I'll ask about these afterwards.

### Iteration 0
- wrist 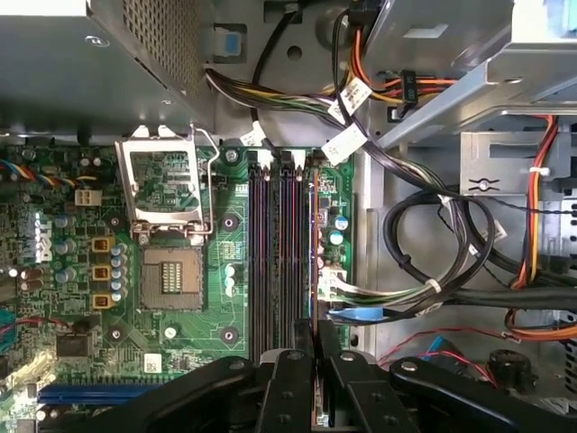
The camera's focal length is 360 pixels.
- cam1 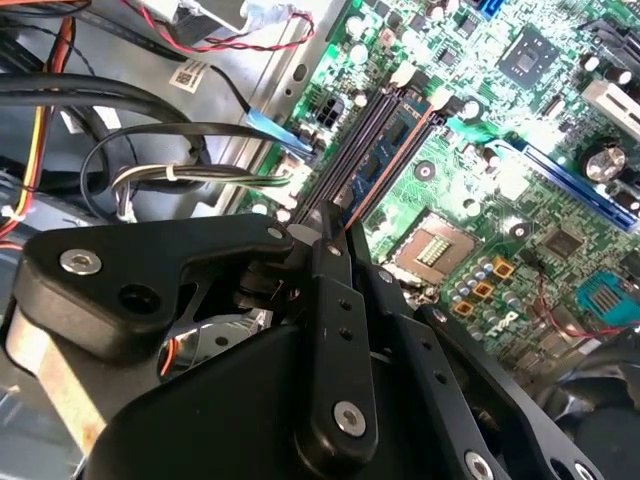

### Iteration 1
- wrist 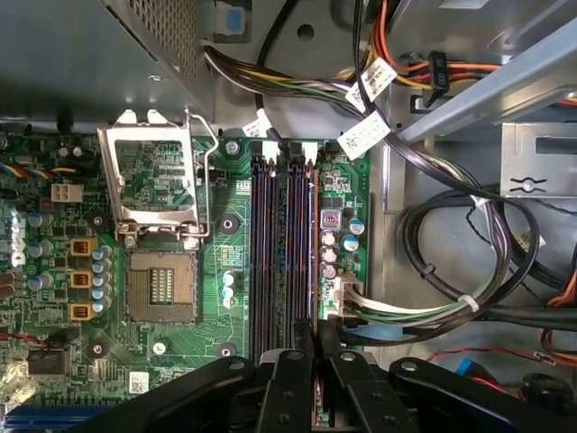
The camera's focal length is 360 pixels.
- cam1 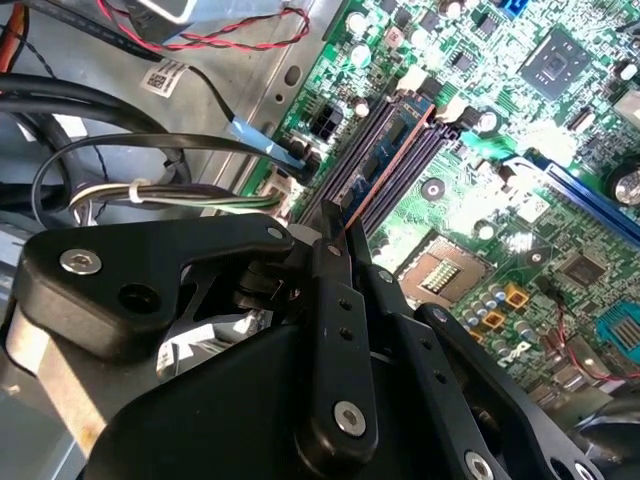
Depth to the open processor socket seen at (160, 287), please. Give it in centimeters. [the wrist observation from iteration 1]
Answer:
20.5 cm.
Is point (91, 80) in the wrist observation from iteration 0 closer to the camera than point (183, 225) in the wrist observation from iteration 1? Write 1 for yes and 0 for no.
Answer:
1
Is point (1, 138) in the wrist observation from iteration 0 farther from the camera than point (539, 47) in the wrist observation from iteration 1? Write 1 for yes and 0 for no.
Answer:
1
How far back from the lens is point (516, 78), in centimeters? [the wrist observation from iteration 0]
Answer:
11.0 cm.
